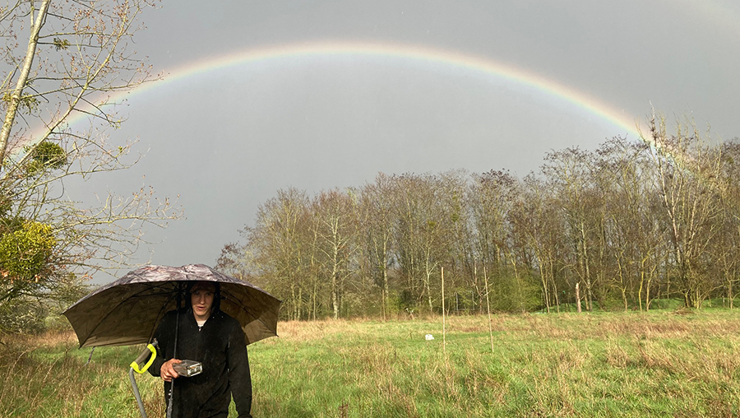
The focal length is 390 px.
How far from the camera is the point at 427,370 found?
766 centimetres

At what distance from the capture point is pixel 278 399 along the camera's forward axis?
679 centimetres

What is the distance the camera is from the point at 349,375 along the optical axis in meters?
8.27

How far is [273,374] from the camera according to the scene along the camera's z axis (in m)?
9.12

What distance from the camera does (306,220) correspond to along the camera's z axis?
38.4m

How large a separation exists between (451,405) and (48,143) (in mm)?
9774

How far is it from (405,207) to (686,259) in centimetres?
2282

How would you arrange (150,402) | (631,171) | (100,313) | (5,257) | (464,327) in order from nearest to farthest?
(100,313) → (150,402) → (5,257) → (464,327) → (631,171)

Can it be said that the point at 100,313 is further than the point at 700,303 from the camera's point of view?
No

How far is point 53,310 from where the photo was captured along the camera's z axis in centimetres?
991

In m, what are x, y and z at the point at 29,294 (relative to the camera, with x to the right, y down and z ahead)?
(-7.93, 1.98, 9.12)

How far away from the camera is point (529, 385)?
259 inches

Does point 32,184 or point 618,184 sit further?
point 618,184

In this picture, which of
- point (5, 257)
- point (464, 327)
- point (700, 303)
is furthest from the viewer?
point (700, 303)

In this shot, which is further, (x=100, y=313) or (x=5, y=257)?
(x=5, y=257)

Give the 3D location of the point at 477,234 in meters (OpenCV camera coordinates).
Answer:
(11.27, 2.63, 41.19)

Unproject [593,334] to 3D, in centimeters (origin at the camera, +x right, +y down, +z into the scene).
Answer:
(781, 438, 1371)

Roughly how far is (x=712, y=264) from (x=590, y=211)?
9363 mm

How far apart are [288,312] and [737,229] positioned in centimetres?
3815

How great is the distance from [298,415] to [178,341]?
3.41 m

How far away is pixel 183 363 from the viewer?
2951mm

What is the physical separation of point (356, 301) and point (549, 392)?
102 feet

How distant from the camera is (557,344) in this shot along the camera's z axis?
1138 cm
